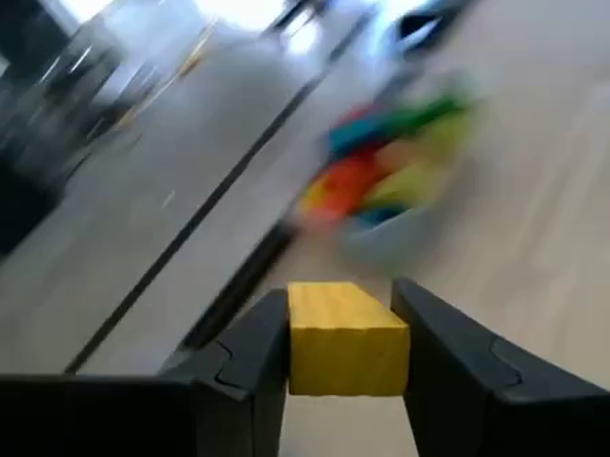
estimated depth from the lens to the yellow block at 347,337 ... 0.08 metres
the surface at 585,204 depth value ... 0.36 metres
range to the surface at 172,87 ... 3.05 metres
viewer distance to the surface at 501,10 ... 0.56 metres
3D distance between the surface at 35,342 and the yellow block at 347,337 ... 2.27 metres
